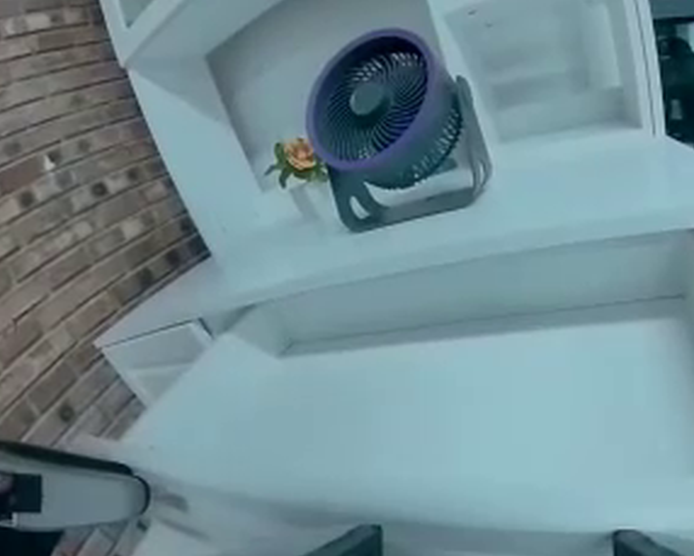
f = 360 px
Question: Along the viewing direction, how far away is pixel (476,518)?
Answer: Pixel (476,518) sits about 3.7 inches away.

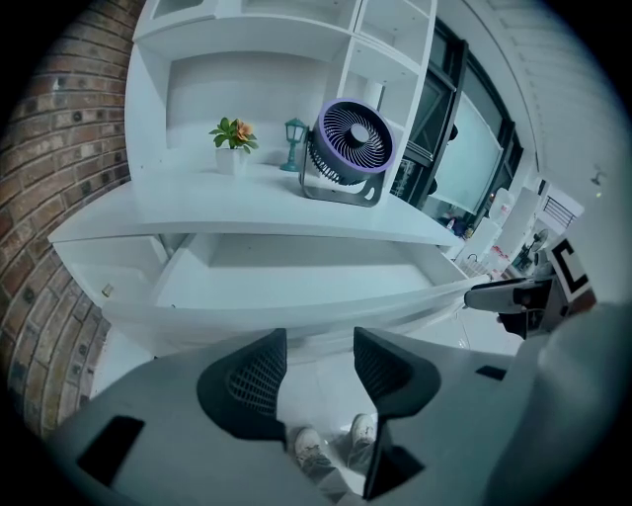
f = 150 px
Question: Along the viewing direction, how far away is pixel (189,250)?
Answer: Pixel (189,250) sits about 7.2 inches away.

